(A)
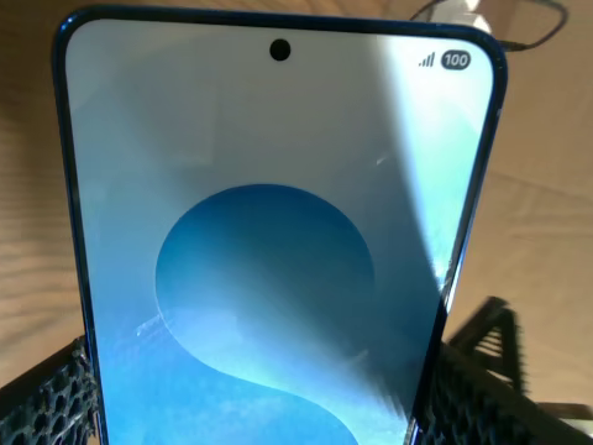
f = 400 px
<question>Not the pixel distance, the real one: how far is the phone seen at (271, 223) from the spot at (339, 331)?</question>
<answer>2.8 centimetres</answer>
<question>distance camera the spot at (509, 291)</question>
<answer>82.6 centimetres</answer>
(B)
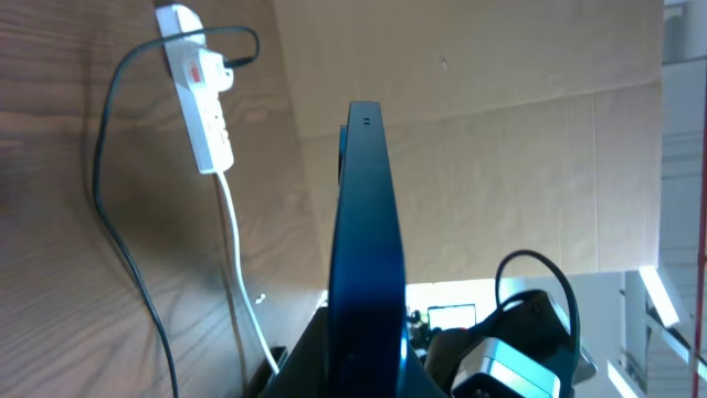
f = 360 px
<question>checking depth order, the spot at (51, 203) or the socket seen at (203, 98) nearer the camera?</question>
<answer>the spot at (51, 203)</answer>
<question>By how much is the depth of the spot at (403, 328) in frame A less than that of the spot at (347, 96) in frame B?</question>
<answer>75.6 centimetres</answer>
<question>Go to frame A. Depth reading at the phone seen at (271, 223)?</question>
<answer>7.6 centimetres</answer>
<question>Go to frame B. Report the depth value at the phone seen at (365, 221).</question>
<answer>7.4 centimetres</answer>
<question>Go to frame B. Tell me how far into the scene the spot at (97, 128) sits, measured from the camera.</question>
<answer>32.8 centimetres</answer>
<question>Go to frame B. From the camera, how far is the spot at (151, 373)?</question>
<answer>35.6 centimetres</answer>
